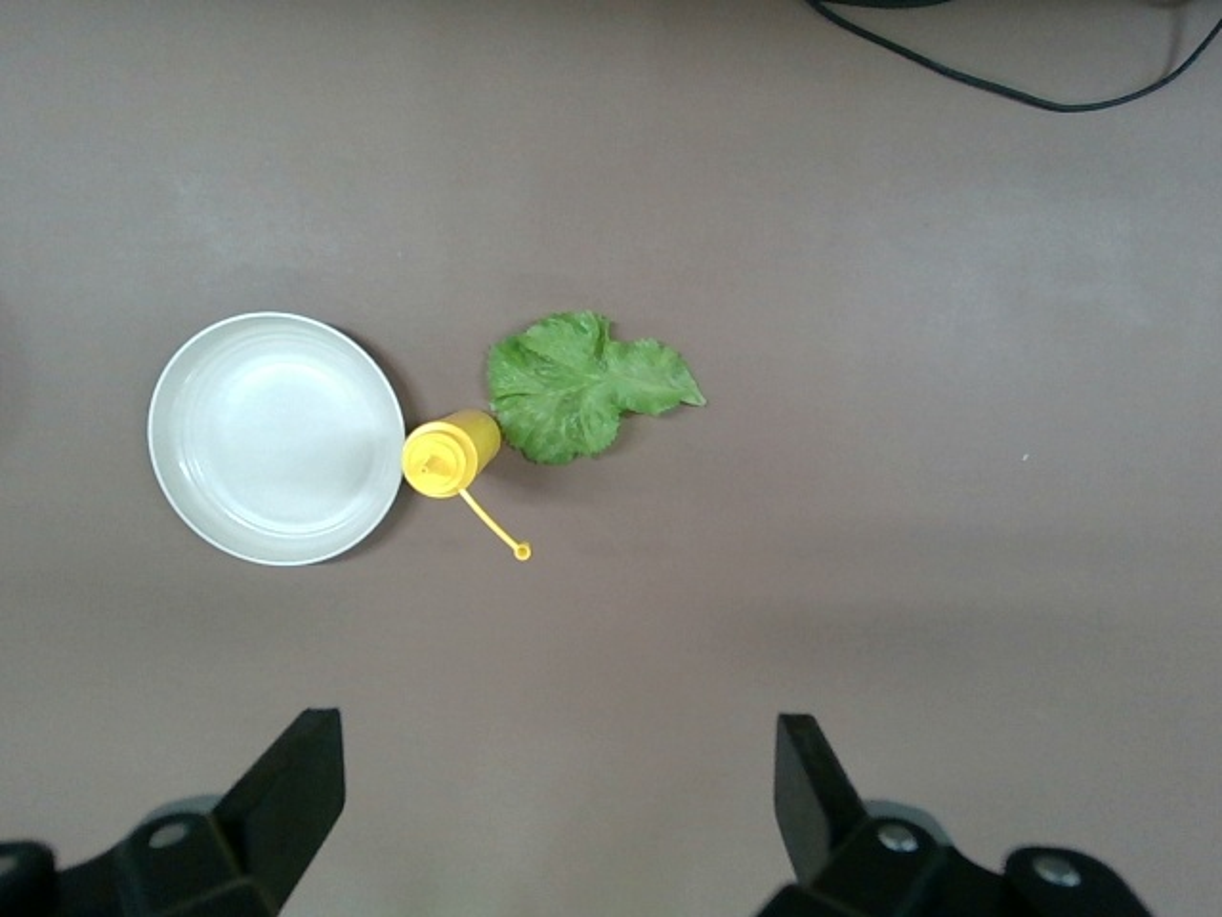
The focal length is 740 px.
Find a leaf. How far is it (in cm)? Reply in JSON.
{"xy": [562, 381], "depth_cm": 58.2}
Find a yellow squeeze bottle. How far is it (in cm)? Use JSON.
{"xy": [447, 449], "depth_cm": 44.9}
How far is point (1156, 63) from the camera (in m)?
0.568
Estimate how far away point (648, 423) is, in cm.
60.2
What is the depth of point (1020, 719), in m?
0.648
